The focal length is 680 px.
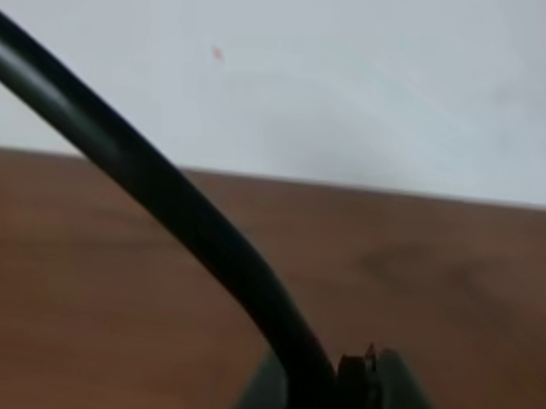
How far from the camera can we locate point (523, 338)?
609mm

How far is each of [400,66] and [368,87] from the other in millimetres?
40

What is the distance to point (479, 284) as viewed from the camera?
0.66 m

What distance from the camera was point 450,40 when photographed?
0.59 meters

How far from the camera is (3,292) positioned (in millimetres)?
717

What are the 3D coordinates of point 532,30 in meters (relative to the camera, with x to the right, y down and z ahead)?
(0.225, -0.151, 0.562)

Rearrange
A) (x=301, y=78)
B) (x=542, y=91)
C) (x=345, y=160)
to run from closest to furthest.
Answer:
1. (x=542, y=91)
2. (x=301, y=78)
3. (x=345, y=160)

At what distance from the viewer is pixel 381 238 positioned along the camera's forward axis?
27.84 inches

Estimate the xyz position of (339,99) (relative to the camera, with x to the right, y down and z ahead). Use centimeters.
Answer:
(6.7, -10.6, 67.6)

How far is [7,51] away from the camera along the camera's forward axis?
7.2 centimetres

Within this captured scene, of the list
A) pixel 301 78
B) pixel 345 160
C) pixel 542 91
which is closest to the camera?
pixel 542 91

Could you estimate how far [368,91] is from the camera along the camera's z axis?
657 mm

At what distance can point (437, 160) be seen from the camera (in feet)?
2.29

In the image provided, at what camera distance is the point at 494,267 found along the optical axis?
66.6 cm

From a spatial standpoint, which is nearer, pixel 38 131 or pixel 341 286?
pixel 341 286

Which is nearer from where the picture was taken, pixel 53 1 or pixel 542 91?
pixel 542 91

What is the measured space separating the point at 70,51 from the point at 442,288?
452 millimetres

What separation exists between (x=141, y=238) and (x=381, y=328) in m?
0.27

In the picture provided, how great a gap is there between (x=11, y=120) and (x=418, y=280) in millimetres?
513

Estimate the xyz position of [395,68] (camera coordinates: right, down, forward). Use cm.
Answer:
(11.7, -12.9, 63.0)

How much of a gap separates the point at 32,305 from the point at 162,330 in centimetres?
13.9

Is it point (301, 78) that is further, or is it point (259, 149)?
point (259, 149)
